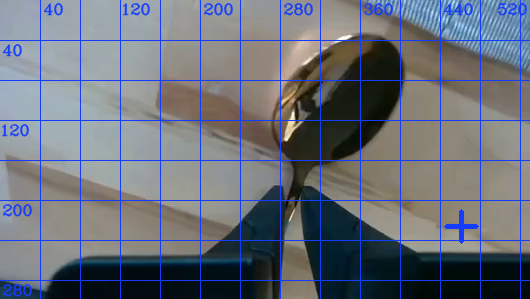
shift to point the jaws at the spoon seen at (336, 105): Right 12 mm; up 39 mm.
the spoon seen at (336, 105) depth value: 88 mm.
